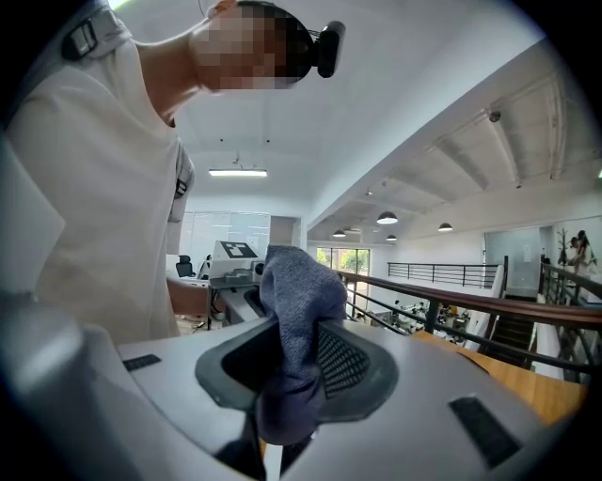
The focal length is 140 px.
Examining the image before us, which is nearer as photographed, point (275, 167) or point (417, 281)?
point (275, 167)

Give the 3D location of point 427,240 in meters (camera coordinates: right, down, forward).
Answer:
(4.715, -0.142, 4.322)

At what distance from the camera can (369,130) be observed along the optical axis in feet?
4.250

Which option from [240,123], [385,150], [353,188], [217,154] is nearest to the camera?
[385,150]

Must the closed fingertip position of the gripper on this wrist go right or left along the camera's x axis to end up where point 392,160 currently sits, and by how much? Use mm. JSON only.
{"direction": "right", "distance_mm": 867}

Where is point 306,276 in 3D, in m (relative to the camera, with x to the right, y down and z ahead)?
(0.003, 0.022, 0.096)

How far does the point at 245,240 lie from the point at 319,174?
2.483m

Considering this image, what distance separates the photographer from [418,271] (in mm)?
4747

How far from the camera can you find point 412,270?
196.68 inches

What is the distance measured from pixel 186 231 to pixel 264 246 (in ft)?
7.404

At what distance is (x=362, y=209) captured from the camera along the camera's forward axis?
17.466 ft

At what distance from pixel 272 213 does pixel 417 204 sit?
5180 mm

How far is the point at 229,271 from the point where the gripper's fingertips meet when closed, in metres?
0.124

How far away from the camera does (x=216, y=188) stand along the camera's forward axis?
3.438 metres

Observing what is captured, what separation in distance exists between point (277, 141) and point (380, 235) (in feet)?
18.637

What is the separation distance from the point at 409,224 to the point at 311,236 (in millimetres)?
4189

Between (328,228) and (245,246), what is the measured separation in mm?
6071

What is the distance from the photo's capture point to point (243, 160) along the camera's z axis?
3.086 m

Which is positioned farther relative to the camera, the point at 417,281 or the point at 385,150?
the point at 417,281

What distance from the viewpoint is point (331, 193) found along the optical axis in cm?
242.1

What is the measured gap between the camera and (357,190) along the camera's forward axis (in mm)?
1809

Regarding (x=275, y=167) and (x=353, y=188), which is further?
(x=275, y=167)

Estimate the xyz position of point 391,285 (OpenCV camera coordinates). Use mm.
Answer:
(745, 337, 1044)

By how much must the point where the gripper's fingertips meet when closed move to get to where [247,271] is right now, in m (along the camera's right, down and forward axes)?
(-0.070, -0.015, 0.086)

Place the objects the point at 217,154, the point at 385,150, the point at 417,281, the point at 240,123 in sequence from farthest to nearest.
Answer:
the point at 417,281 → the point at 217,154 → the point at 240,123 → the point at 385,150

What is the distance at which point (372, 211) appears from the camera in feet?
17.836

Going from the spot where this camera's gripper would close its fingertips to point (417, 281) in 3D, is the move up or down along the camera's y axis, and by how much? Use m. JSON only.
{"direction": "down", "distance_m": 1.438}
